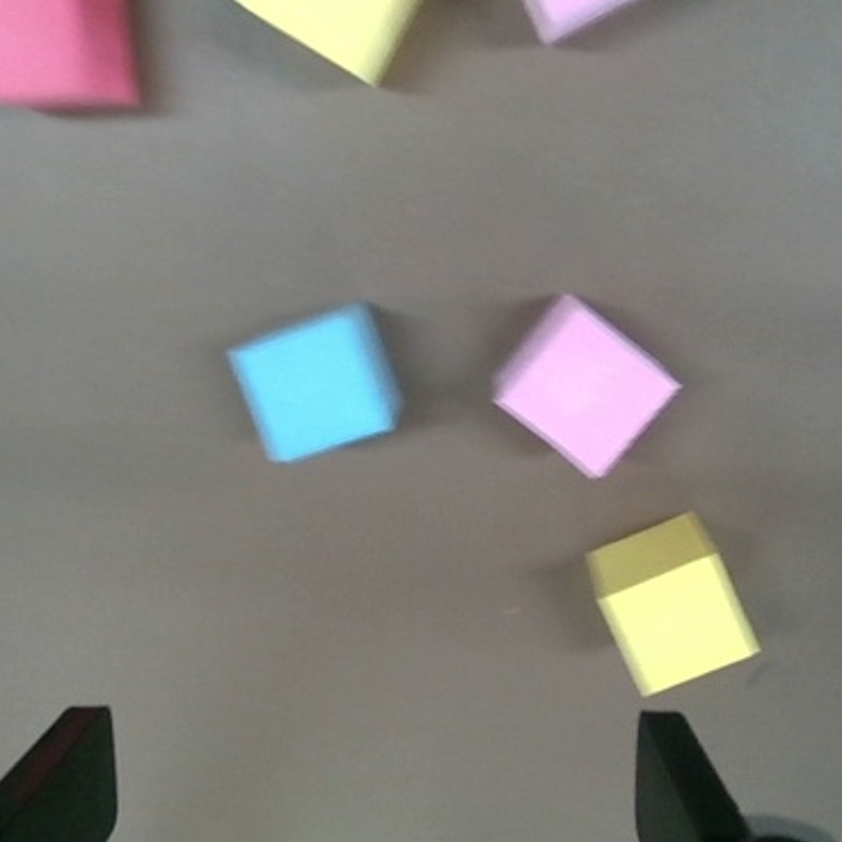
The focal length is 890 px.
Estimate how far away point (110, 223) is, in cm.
48.7
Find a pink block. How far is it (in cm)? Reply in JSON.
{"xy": [35, 19], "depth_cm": 40.6}
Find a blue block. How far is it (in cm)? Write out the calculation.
Pixel: (319, 385)
Edges: (296, 326), (338, 444)
Size in the image = √((338 - 296)² + (444 - 326)²) = 125 px
Actual size ≈ 6.2 cm
Depth = focal length × actual size / size in the image = 890 × 6.2 / 125 = 44.1 cm
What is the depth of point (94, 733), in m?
0.143
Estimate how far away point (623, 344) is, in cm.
42.6
